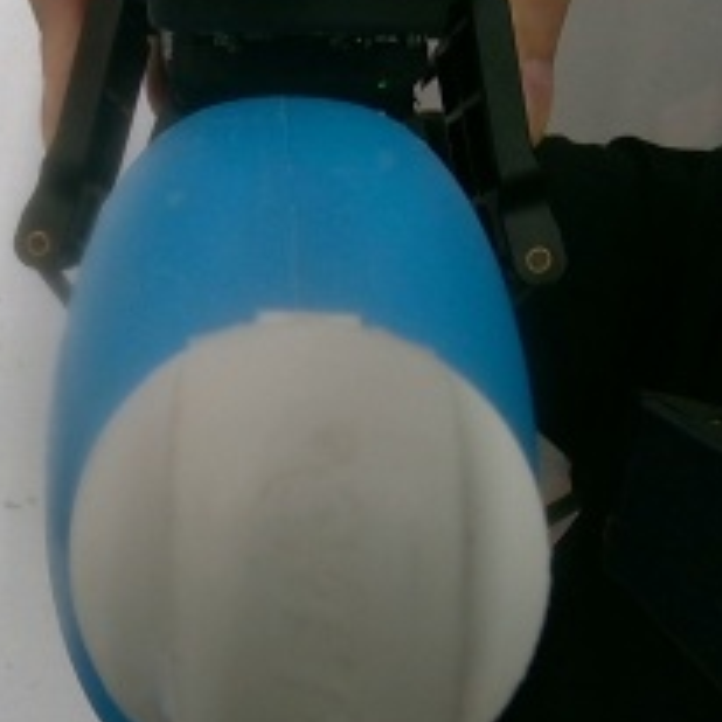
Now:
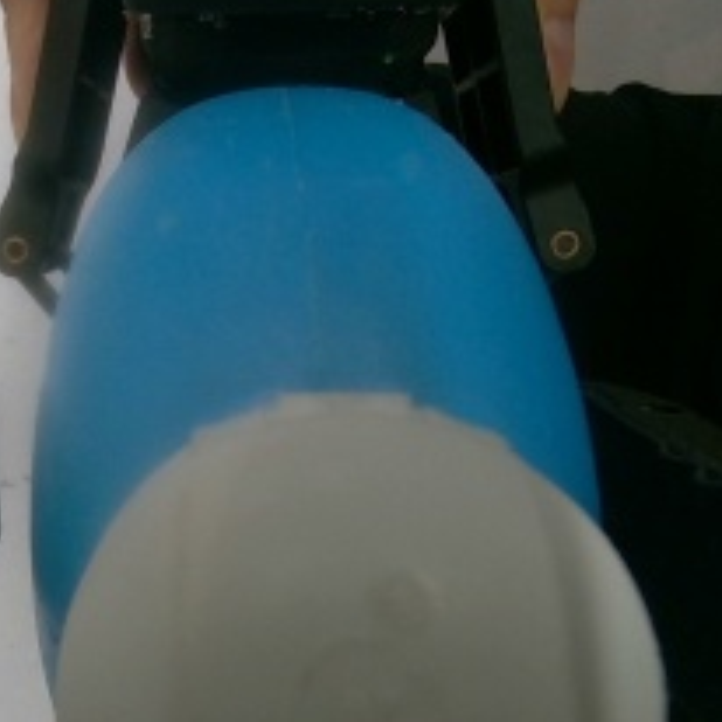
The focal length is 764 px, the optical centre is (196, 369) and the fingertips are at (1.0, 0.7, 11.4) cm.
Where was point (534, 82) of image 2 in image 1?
[512, 112]
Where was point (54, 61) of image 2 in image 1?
[83, 75]
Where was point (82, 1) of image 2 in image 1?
[111, 24]
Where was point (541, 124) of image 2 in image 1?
[518, 151]
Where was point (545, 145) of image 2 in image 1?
[520, 169]
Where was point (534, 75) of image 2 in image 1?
[512, 106]
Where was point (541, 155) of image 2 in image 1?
[517, 178]
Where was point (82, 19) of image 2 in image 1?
[110, 39]
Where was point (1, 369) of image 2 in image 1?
[8, 393]
